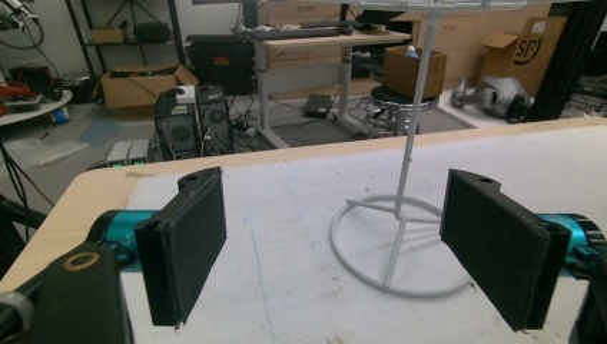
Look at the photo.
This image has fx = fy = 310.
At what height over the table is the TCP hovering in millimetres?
I'd estimate 149 millimeters.

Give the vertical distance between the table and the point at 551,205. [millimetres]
It's 0 millimeters up.

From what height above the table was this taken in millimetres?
It's 214 millimeters up.

